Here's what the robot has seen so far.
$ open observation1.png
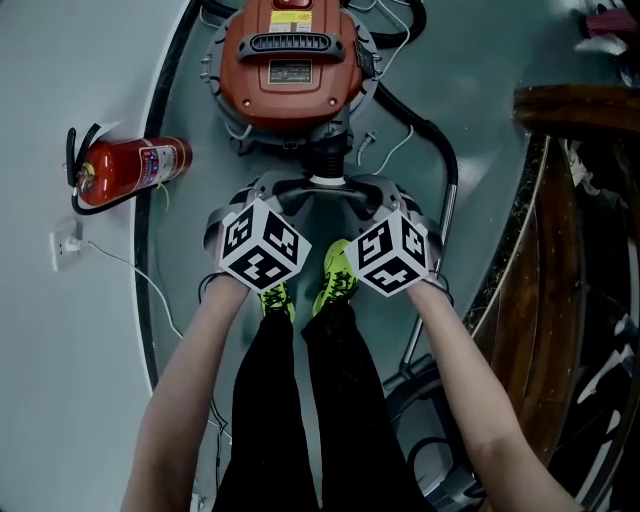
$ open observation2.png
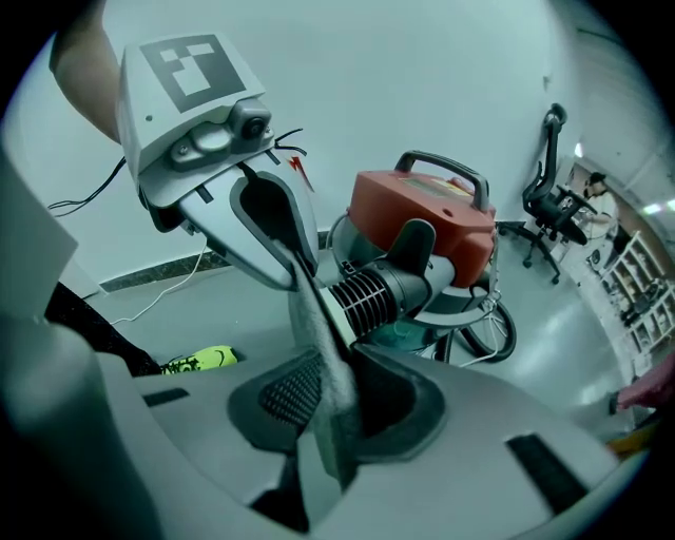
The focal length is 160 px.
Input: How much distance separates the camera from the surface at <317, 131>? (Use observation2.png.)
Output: About 405 mm.
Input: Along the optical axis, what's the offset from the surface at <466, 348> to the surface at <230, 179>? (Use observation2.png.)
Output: About -325 mm.
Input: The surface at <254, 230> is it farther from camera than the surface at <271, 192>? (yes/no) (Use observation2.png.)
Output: No.
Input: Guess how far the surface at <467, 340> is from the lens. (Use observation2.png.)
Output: About 419 mm.
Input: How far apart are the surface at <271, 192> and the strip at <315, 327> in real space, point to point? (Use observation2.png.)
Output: About 117 mm.
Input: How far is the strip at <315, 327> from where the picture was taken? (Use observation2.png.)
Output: About 112 mm.
